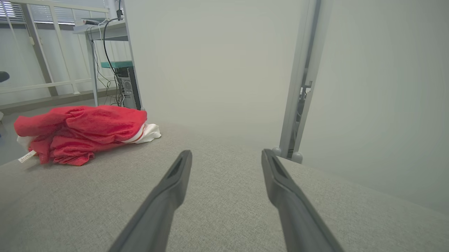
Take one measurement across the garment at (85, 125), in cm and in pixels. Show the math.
Physical size: about 10.3 cm
Endpoints: (81, 106), (93, 157)
Size in the image = sqrt((93 - 81)^2 + (157 - 106)^2) = 52 px
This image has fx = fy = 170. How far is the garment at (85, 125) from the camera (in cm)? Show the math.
Distance from the camera = focal length * physical size / size in the image = 170 * 10.3 / 52 = 33.7 cm
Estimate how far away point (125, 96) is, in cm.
181.8
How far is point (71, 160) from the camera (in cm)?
33.3
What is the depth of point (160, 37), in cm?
85.8
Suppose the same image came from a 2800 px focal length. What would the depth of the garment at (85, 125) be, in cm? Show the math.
Distance from the camera = focal length * physical size / size in the image = 2800 * 10.3 / 52 = 554.6 cm
